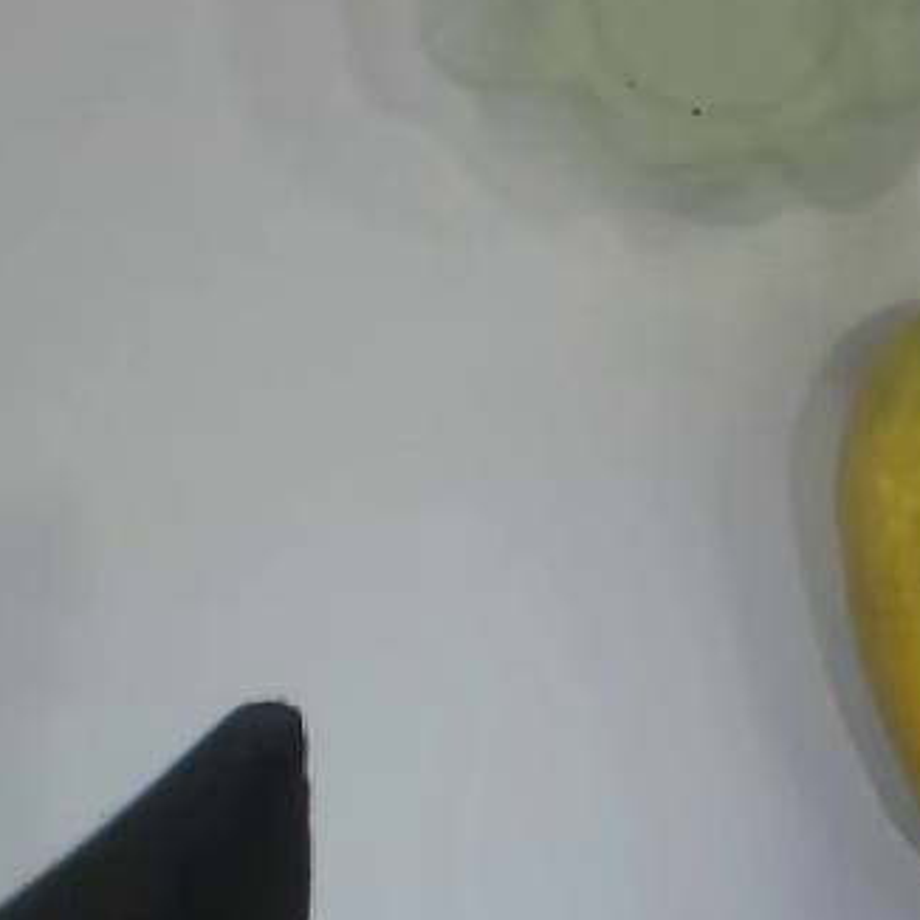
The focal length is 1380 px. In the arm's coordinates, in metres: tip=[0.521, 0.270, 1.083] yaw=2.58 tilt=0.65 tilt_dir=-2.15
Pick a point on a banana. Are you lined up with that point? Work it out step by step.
Banana: pixel (918, 619)
Spot straight below the gripper: (596, 830)
Offset right in the image ≈ 0.092 m
Offset up in the image ≈ 0.059 m
Image right, in the arm's axes = (cos(yaw), sin(yaw)) = (cos(2.58), sin(2.58)) = (-0.846, 0.533)
Image up, in the arm's axes = (-sin(yaw), cos(yaw)) = (-0.533, -0.846)
Move = offset right × image right + offset up × image up = 0.092 × (-0.846, 0.533) + 0.059 × (-0.533, -0.846) = (-0.109, -0.001) m
Target = tip + move = (0.521, 0.270) + (-0.109, -0.001) = (0.412, 0.269) m
Length of the move = √((-0.109)² + (-0.001)²) = 0.109 m
Lined up (within 0.02 m)? 0.109 ≥ 0.02, so no
